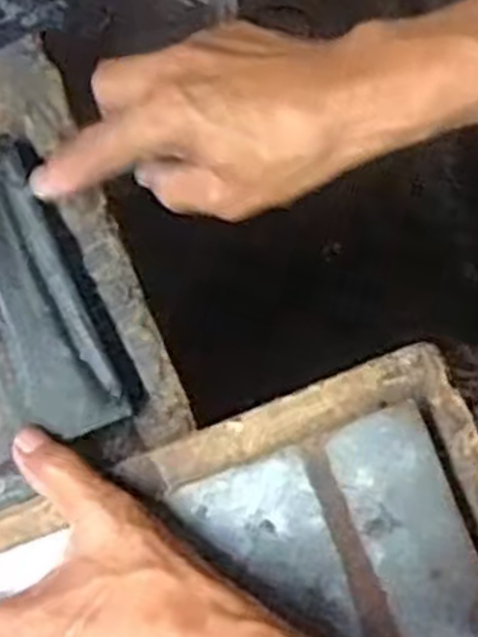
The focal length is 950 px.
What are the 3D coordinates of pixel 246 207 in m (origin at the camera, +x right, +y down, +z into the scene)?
(0.003, -0.049, 0.414)

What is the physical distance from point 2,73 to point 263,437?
0.751 feet

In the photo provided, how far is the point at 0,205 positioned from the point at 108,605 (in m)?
0.192

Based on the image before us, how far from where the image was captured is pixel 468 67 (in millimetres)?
371

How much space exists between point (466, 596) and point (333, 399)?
95 millimetres

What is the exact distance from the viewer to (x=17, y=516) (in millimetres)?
415

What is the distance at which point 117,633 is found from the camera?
365 millimetres

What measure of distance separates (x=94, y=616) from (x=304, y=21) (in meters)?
1.208

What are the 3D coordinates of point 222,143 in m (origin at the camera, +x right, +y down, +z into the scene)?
(-0.007, -0.073, 0.392)

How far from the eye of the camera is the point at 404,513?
39.9 cm

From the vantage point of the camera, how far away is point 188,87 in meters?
0.390

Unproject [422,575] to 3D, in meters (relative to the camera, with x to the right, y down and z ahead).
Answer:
(0.075, 0.104, 0.397)

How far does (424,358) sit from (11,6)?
274 mm

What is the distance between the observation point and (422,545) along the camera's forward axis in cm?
39.8

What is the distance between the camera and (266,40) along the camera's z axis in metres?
0.407

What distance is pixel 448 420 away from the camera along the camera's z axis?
409 mm

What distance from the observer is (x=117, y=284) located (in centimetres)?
45.9
